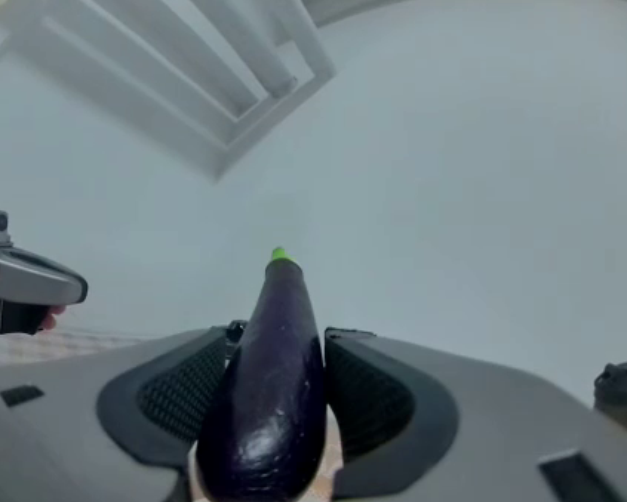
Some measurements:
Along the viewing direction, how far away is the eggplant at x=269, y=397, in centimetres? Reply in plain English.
Seen from the camera, the eggplant at x=269, y=397 lies at a depth of 7.6 centimetres.
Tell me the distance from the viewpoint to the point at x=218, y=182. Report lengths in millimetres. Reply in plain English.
The distance from the camera to the point at x=218, y=182 is 901 millimetres.
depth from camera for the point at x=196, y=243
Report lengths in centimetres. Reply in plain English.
The point at x=196, y=243 lies at roughly 84.9 centimetres from the camera.
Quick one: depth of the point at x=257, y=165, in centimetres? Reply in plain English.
Relative to the camera, the point at x=257, y=165 sits at a depth of 81.4 centimetres.
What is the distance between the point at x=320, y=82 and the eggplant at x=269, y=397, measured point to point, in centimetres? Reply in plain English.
The segment joining the point at x=320, y=82 and the eggplant at x=269, y=397 has a length of 102.3 centimetres.
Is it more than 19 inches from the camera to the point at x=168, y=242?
yep
